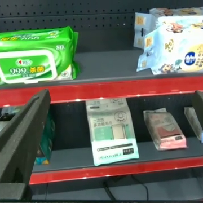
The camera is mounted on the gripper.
which one is more distant the pink pouch at (165, 129) or the shelf at (114, 89)

the pink pouch

Looking at the pink pouch at (165, 129), how wide is it?

12.3 cm

What's the z-distance of the white pouch at (112, 131) from the camera?

71.0 cm

